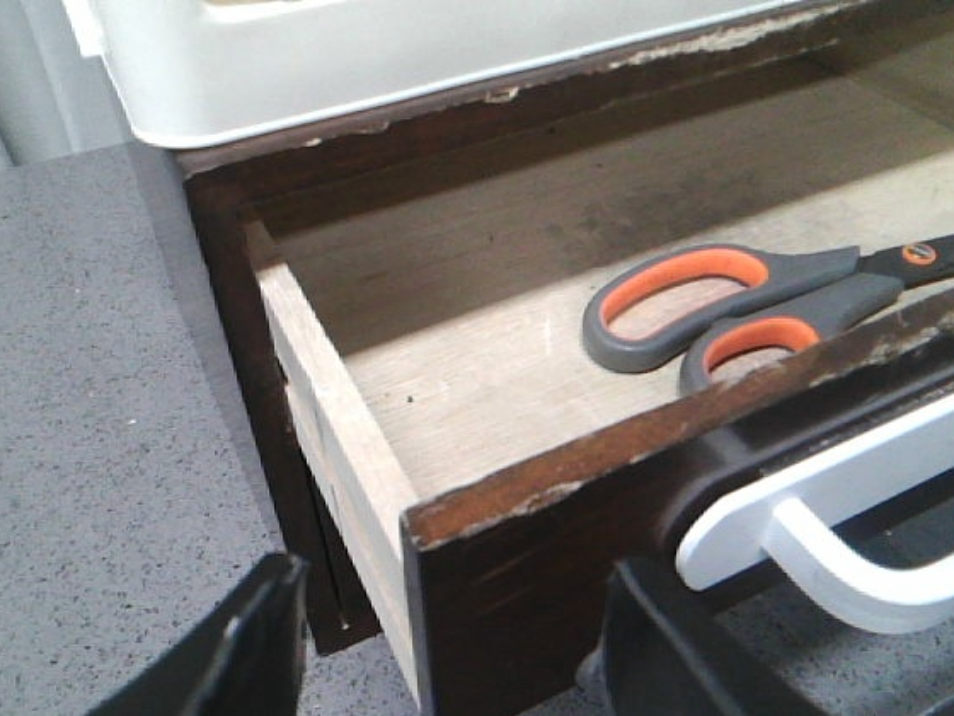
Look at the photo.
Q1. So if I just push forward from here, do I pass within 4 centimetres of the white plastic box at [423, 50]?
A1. Nope

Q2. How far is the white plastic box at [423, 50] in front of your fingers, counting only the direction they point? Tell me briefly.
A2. Roughly 12.4 centimetres ahead of the tips.

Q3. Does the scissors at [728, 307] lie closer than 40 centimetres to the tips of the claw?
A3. Yep

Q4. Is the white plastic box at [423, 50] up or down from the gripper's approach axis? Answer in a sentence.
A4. Move up.

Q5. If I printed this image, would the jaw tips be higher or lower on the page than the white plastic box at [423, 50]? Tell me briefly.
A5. In the image, the jaw tips appear lower than the white plastic box at [423, 50].

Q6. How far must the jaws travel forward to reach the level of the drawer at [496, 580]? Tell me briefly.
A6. Still 3.0 centimetres.

